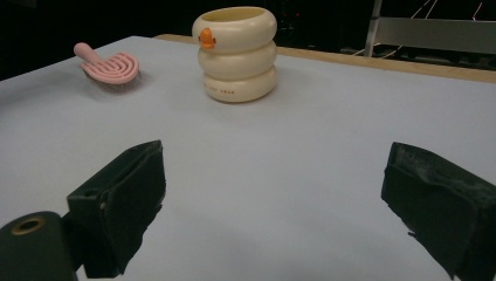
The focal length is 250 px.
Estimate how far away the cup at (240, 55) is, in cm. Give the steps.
Physical size ≈ 9.6 cm
Endpoints: (198, 55), (276, 55)
Size in the image = 276 - 198 = 78 px
Distance = focal length × physical size / size in the image = 250 × 9.6 / 78 = 30.8 cm
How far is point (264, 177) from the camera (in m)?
0.224
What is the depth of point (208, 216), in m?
0.197
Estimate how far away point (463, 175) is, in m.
0.065
